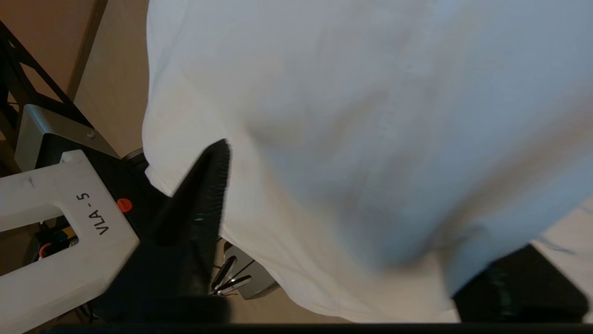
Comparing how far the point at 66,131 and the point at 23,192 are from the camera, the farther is the point at 66,131.
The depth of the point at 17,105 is 45.0cm.
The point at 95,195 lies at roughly 40.0cm from the camera.
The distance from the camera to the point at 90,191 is 39.9cm.
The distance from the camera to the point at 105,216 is 39.3cm.
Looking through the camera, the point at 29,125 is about 43.1cm away.
